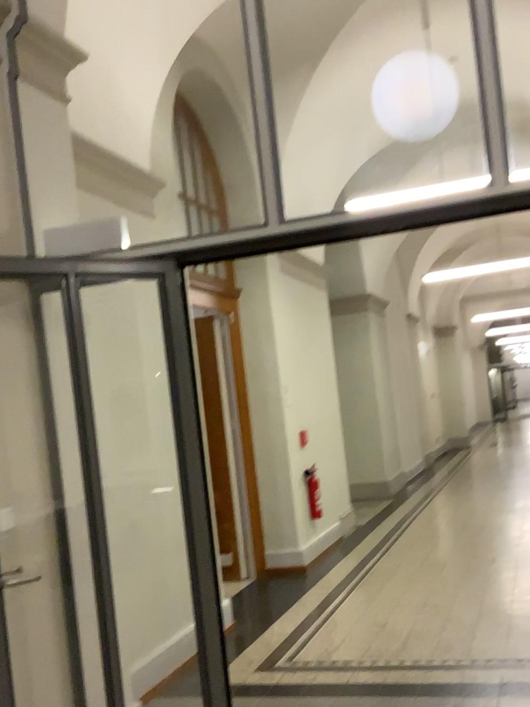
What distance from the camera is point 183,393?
323cm

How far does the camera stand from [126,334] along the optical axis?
407 centimetres

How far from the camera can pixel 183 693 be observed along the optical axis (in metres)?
4.49

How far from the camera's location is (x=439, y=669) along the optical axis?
4.41 metres

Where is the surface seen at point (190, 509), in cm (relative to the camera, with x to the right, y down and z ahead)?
(-28, 60, 323)

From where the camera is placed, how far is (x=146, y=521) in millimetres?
4744

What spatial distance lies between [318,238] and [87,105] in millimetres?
2160

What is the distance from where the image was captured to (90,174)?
478 cm

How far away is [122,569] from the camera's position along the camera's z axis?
4.54 m

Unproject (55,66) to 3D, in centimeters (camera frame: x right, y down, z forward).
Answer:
(-94, -129, 395)

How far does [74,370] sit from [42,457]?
1.84 feet

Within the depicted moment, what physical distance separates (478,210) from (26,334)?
1.78 m

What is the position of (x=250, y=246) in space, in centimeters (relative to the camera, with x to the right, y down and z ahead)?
(-5, -39, 312)

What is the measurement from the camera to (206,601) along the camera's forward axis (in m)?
3.20

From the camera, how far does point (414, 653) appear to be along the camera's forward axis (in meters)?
4.66
